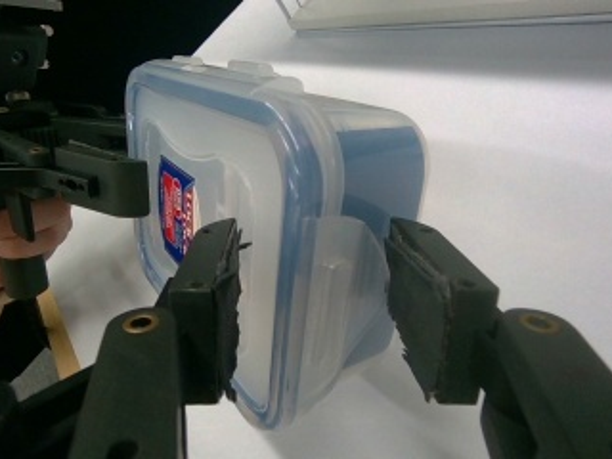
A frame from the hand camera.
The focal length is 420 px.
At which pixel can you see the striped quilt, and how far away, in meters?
I can't spot any striped quilt.

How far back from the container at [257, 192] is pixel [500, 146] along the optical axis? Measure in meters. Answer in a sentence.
It's 0.106 metres deeper.

